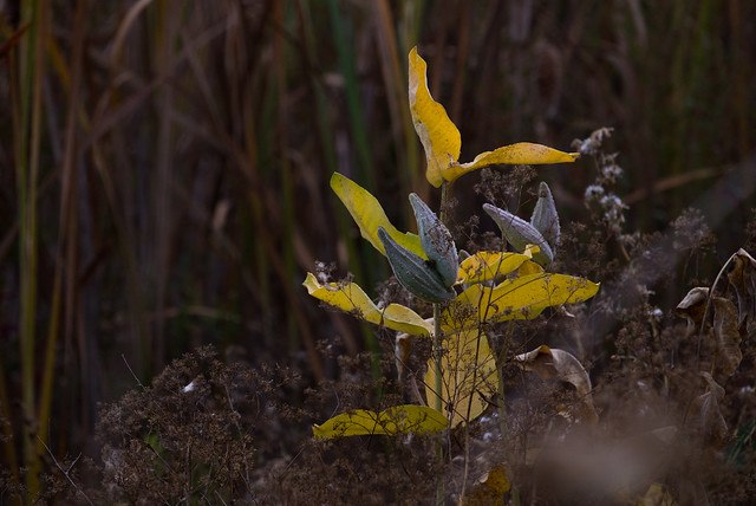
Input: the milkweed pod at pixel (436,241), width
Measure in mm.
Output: Around 27 millimeters
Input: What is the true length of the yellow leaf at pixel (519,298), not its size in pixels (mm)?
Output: Around 142 millimeters
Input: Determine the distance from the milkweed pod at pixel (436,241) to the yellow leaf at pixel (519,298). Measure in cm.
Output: Around 9.7 centimeters
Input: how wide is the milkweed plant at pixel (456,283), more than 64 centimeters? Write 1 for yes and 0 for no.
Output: 0
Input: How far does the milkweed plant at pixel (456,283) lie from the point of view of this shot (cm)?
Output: Around 120.1 centimeters
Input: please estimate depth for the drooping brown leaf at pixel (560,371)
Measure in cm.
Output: Around 130.7 centimeters
